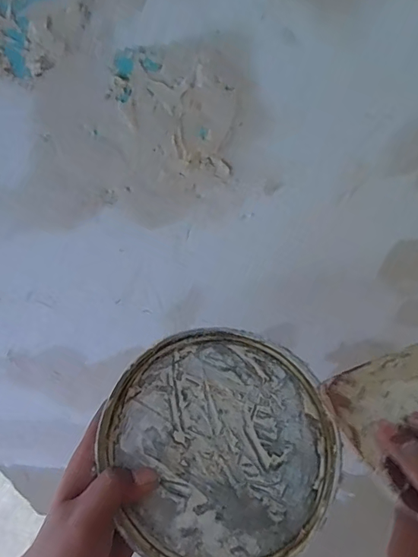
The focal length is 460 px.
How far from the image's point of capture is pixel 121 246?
0.319 m

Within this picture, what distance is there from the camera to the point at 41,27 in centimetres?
21.6

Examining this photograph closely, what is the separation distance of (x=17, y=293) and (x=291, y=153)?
0.227 metres

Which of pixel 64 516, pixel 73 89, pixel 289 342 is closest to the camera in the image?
pixel 73 89

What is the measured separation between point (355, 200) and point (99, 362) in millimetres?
256

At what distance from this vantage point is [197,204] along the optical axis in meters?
0.295

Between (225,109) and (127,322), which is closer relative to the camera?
(225,109)

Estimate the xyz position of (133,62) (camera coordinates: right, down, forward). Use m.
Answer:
(-0.038, -0.107, 0.230)

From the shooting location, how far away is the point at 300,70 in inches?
9.34

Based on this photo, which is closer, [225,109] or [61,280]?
[225,109]

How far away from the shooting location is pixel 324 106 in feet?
0.827

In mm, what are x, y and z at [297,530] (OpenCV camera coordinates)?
(53, 150, 268)

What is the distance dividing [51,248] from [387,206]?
22.8 cm

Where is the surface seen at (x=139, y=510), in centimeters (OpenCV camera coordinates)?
(-4.6, 15.2, 29.1)

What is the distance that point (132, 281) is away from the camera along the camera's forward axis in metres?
0.342

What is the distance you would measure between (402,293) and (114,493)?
257 millimetres

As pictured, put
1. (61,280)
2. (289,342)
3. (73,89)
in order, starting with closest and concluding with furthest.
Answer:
(73,89) → (61,280) → (289,342)

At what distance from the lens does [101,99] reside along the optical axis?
0.792 feet

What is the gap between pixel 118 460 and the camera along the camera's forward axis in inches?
11.77

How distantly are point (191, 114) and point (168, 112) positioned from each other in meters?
0.013

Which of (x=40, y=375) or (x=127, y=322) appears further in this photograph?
(x=40, y=375)

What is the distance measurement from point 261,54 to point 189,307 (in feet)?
0.636

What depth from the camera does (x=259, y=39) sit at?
22.4 centimetres
